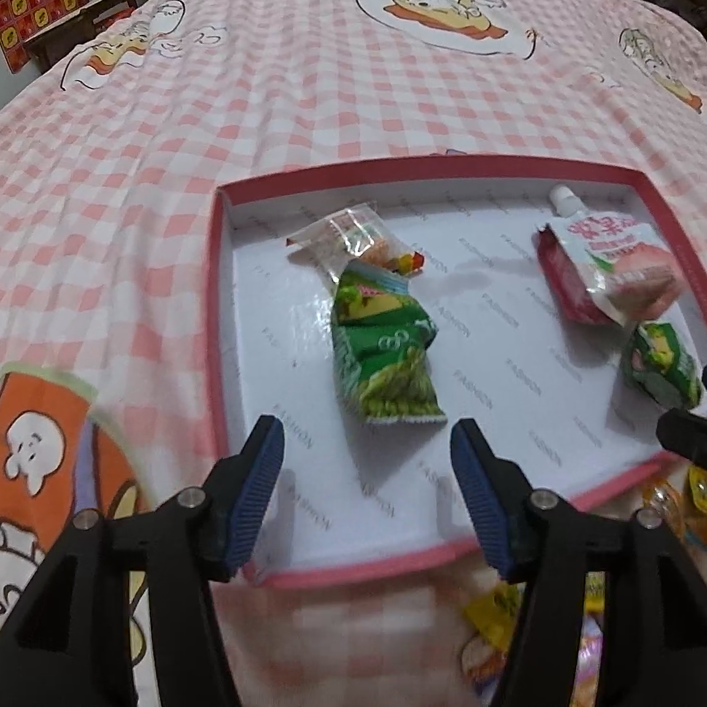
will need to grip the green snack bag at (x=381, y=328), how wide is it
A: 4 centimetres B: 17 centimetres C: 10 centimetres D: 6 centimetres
A
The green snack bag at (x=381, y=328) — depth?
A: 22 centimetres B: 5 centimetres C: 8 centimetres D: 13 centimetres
D
